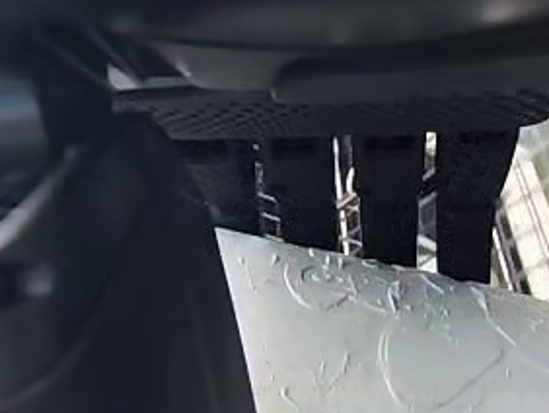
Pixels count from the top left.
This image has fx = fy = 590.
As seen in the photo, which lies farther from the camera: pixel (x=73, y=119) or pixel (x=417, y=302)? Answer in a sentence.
It would be pixel (x=417, y=302).
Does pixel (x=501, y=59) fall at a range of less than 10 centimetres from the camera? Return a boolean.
True
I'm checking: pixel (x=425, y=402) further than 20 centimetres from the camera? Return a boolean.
False
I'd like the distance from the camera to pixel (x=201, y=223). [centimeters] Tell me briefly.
Somewhere near 6.8 centimetres.
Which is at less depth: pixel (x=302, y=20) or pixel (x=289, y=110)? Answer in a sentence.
It looks like pixel (x=302, y=20) is nearer.
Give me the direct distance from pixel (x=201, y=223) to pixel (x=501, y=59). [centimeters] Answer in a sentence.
It comes to 3.8 centimetres.
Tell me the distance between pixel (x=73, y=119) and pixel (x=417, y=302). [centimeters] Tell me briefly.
Best guess: 7.2 centimetres.
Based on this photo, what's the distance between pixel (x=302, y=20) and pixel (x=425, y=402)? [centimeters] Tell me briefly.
~7.0 centimetres
